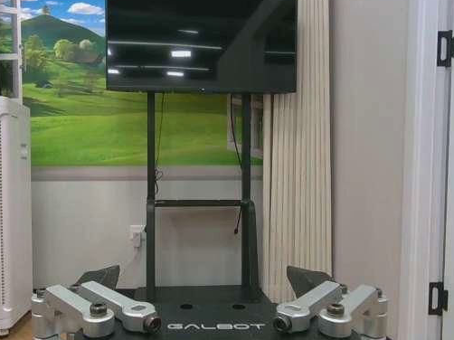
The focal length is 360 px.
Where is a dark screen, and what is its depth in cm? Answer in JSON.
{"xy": [200, 33], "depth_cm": 176.7}
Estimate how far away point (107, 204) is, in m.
2.06
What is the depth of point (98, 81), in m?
2.00
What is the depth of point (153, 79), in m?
1.77
